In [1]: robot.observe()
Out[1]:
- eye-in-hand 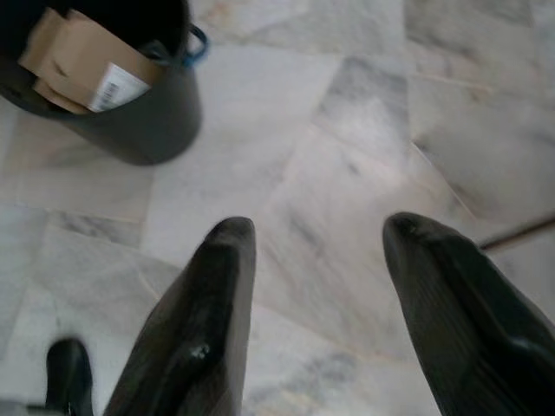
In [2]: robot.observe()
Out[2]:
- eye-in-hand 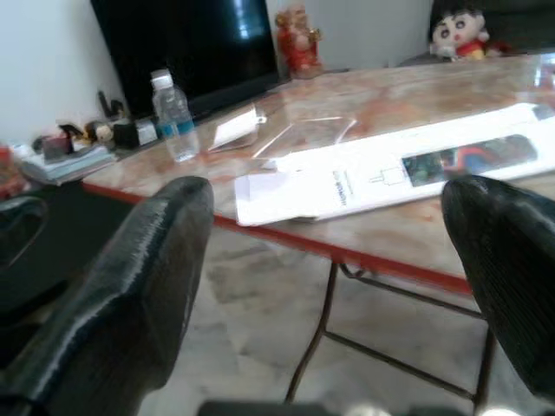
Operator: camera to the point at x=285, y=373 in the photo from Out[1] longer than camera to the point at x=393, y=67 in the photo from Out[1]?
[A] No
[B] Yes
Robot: A
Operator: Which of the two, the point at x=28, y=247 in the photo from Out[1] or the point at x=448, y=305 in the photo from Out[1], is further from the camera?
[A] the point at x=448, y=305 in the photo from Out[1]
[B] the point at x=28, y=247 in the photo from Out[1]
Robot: B
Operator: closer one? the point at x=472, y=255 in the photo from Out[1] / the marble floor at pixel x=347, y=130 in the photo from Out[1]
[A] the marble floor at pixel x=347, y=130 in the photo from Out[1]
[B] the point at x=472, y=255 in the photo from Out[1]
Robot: B
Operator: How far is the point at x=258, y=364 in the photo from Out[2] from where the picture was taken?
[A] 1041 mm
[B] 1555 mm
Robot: A
